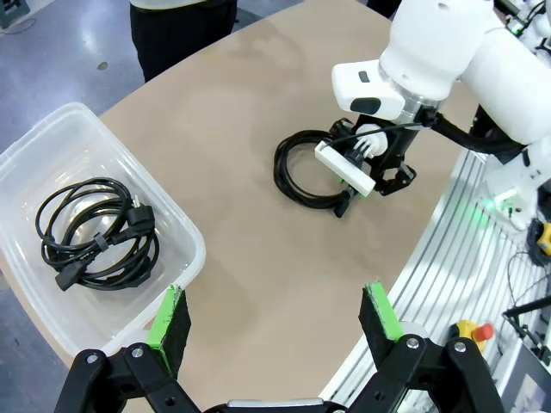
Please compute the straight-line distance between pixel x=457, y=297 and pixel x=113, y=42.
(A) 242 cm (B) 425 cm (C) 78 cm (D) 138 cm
A
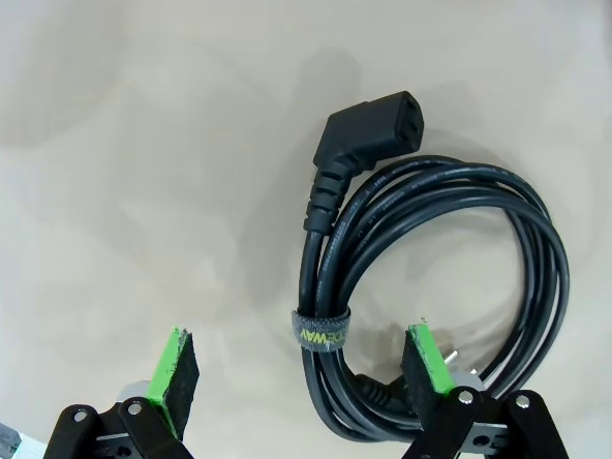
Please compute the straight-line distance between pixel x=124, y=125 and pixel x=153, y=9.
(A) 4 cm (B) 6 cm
B
